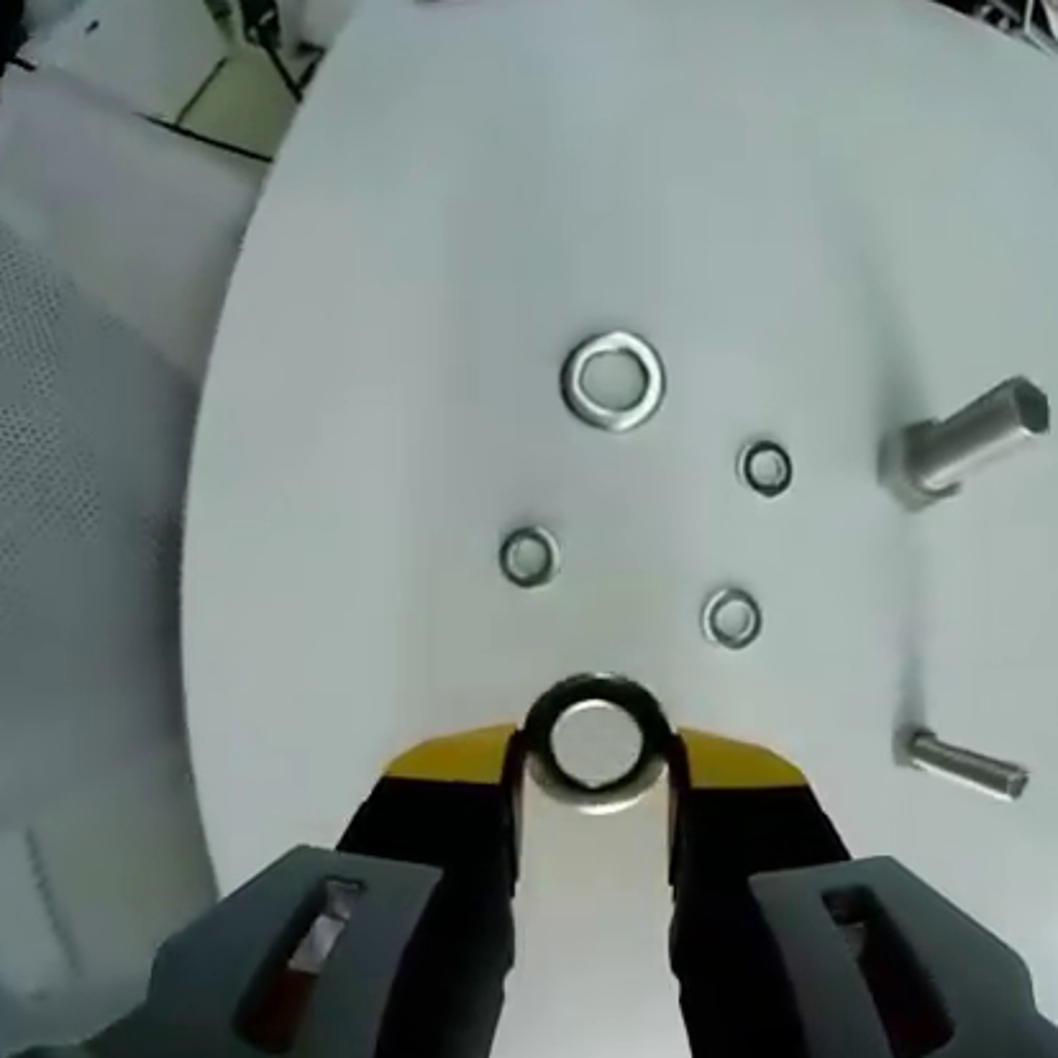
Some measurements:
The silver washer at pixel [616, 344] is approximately 3 centimeters in width.
